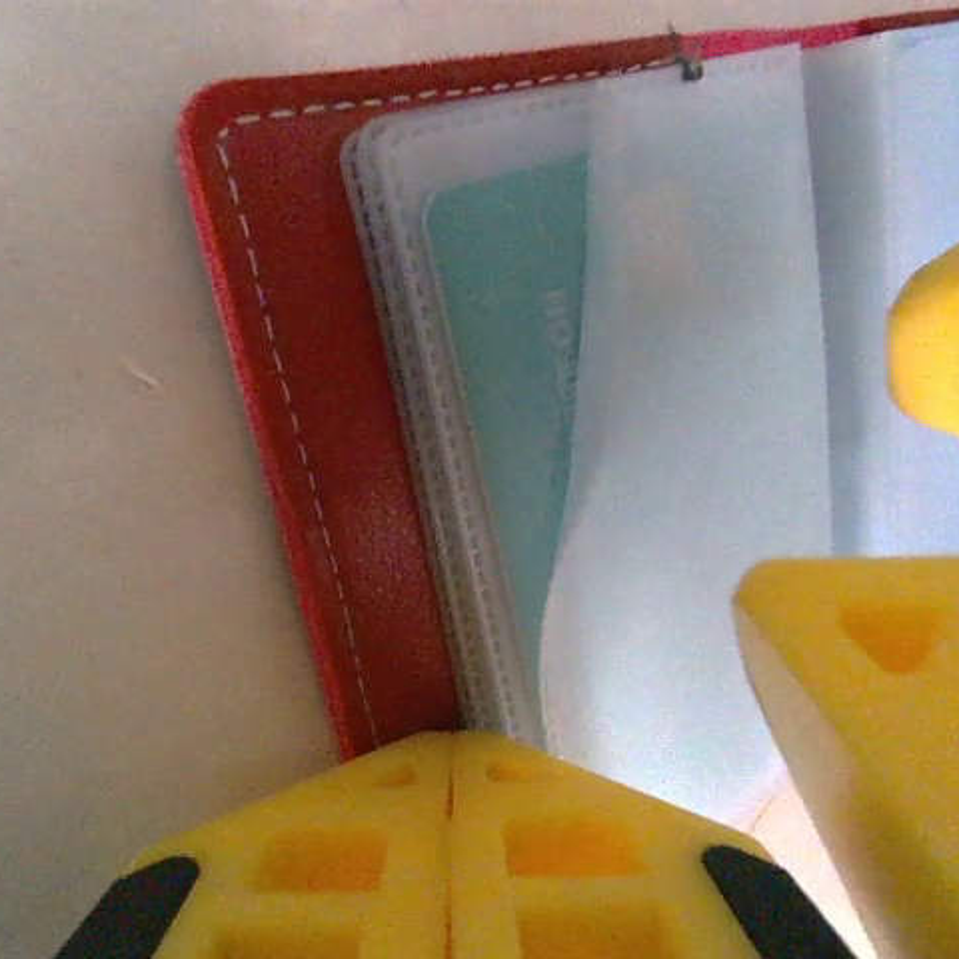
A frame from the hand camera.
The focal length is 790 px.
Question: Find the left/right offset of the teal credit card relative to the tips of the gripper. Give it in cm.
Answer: Right by 0.5 cm

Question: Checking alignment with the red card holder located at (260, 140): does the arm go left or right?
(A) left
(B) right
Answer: A

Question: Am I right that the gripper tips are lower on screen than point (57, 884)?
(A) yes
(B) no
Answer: B

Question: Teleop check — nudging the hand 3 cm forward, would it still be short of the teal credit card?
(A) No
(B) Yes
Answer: A

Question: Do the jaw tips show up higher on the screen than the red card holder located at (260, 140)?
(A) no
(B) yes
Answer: A

